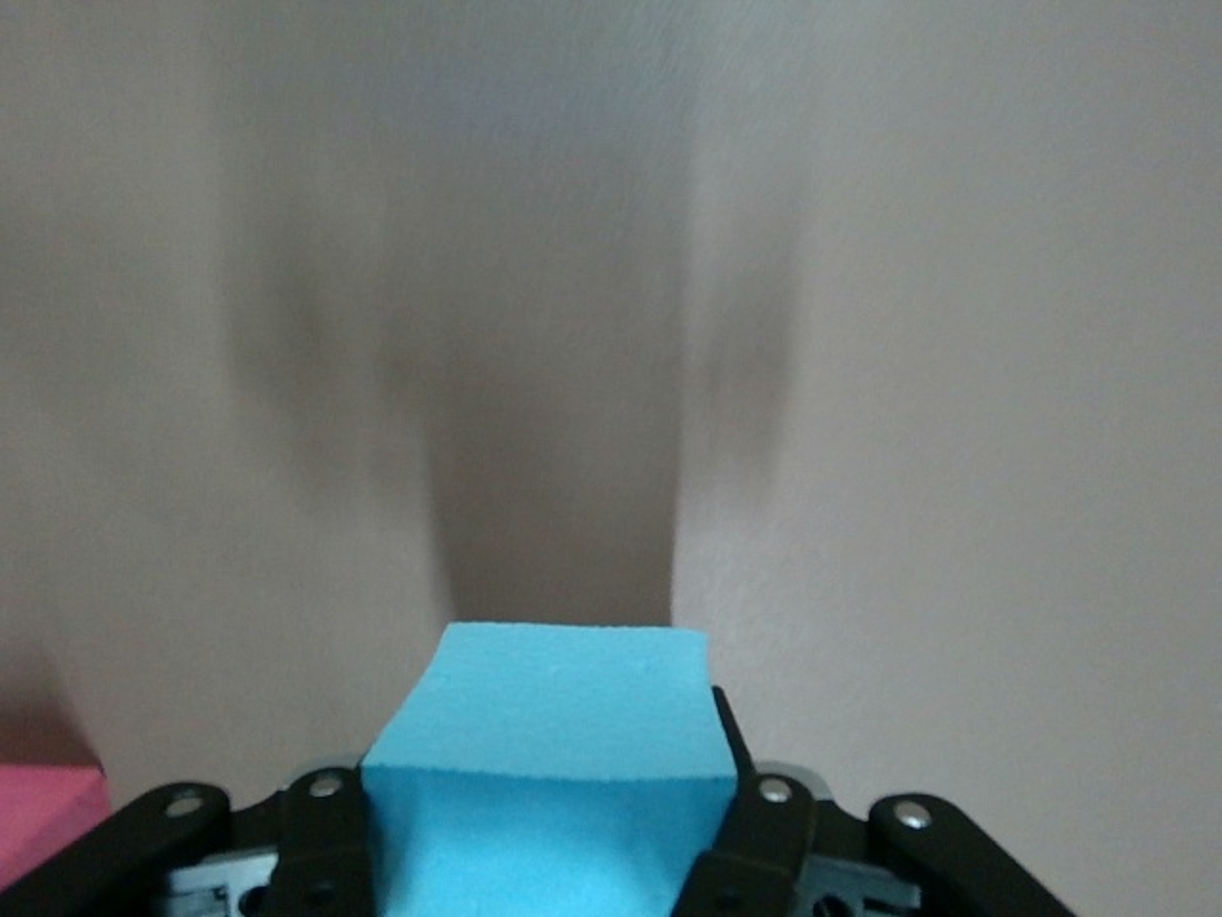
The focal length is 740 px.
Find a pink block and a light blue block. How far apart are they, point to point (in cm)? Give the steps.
Pink block: pixel (48, 803), depth ≈ 20.7 cm
Light blue block: pixel (548, 774), depth ≈ 11.1 cm
Difference across the image ≈ 15.7 cm
Depth difference = 20.7 − 11.1 = 9.6 cm
Total distance = √(difference across the image² + depth difference²) = √(15.7² + 9.6²) = 18.4 cm
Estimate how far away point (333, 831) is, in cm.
10.1
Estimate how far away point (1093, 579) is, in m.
0.21
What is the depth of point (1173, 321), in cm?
19.1
